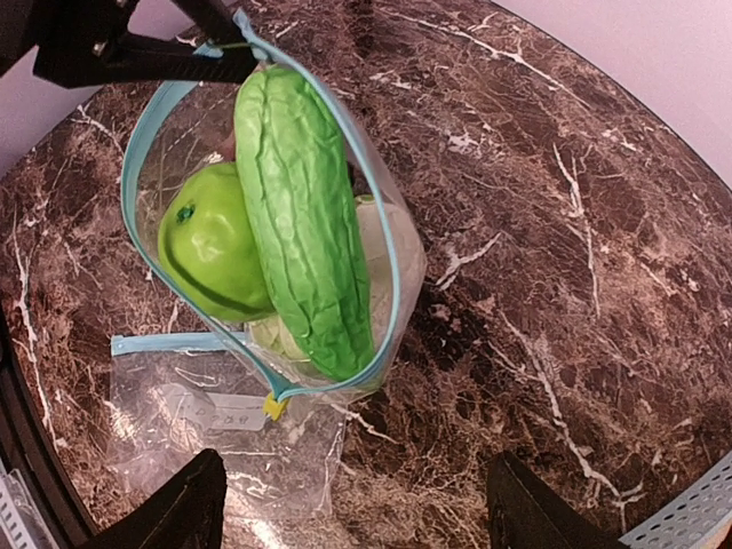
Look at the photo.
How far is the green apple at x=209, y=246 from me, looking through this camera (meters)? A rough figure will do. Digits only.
0.15
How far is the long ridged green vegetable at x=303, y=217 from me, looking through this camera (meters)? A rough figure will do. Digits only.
0.13
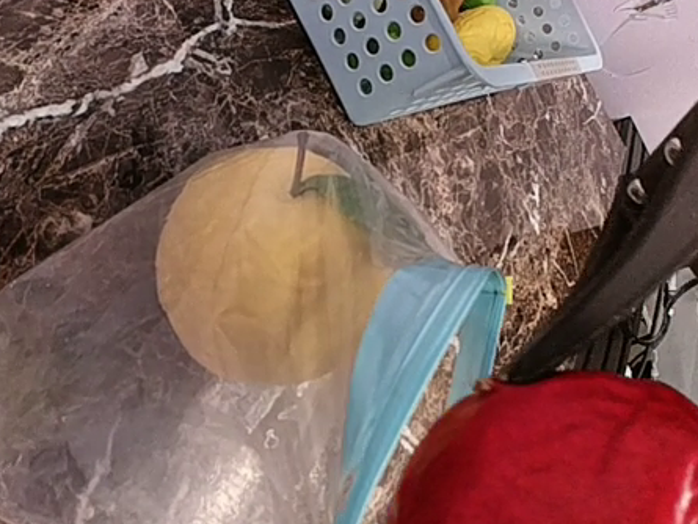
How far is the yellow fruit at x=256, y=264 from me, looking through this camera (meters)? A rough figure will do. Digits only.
0.15
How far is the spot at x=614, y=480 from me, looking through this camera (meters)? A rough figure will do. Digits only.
0.07
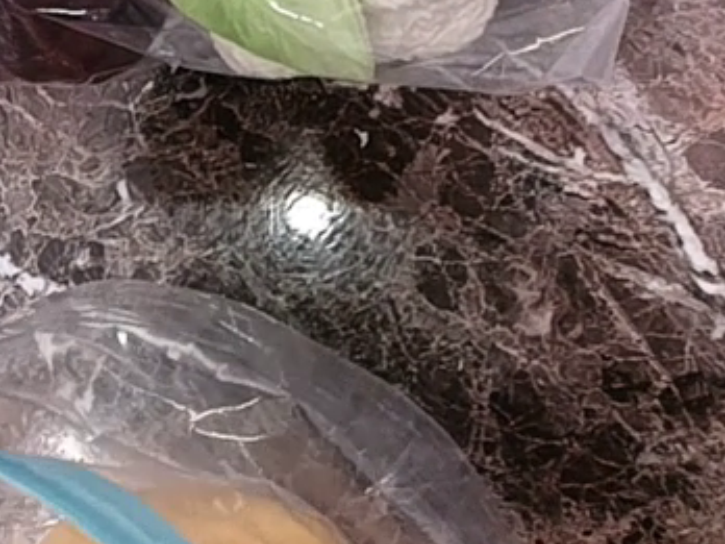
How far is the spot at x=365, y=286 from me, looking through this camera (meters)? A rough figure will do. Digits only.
0.20
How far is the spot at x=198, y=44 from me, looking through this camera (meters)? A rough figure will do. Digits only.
0.16
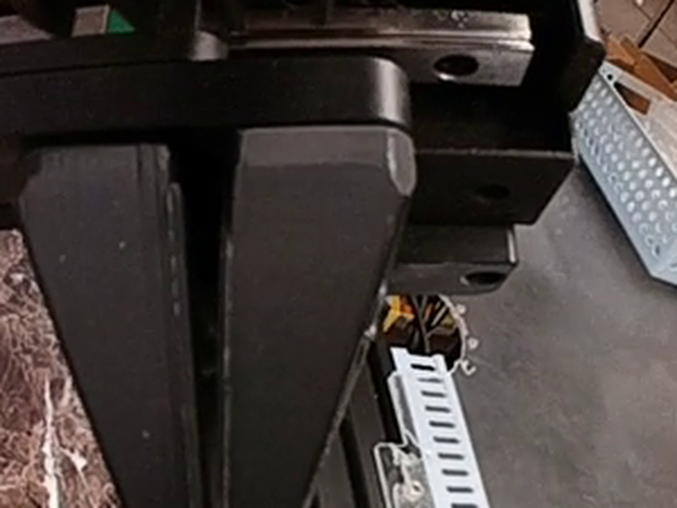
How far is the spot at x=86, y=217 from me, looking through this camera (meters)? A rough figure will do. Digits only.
0.09
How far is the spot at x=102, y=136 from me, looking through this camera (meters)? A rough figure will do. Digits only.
0.09
